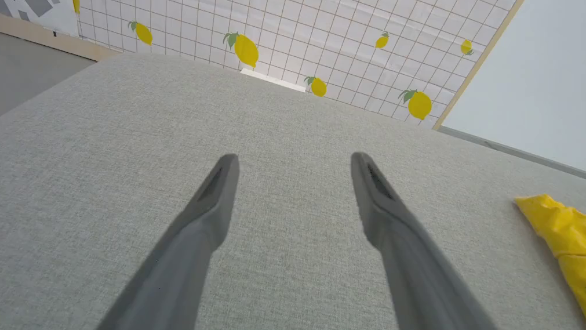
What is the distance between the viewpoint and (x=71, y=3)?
814 mm

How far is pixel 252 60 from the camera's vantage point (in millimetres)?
887

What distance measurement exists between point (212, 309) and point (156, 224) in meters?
0.07

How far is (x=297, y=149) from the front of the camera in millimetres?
295

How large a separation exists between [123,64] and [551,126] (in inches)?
58.70

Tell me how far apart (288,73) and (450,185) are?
0.69 metres

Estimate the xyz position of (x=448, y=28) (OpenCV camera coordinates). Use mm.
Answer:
(439, -385, 770)

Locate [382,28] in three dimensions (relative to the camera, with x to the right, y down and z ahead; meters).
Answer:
(0.256, -0.392, 0.788)

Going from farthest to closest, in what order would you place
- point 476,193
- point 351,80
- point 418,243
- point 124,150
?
point 351,80, point 476,193, point 124,150, point 418,243

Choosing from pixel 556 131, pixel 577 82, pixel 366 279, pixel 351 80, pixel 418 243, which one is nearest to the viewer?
pixel 418 243

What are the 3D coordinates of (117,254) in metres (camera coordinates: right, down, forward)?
(-0.109, 0.056, 0.174)

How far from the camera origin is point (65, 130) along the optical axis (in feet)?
0.78

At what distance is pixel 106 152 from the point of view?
0.749ft

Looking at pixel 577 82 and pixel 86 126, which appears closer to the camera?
pixel 86 126

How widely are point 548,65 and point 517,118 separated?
8.72 inches

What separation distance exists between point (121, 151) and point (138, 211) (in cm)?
6.7

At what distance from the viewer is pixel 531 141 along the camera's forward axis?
3.887 ft

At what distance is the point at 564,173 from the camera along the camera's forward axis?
47.3 cm

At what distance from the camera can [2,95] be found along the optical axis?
72.8 centimetres

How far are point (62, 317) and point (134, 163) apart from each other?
116 millimetres

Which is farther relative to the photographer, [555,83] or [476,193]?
[555,83]

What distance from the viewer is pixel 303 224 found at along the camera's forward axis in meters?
0.23

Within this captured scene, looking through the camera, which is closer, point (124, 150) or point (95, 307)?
point (95, 307)
